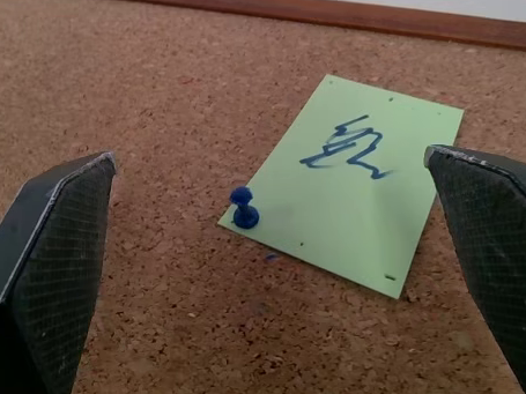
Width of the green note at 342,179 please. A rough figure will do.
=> 5 cm
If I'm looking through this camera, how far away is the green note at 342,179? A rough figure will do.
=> 14 cm
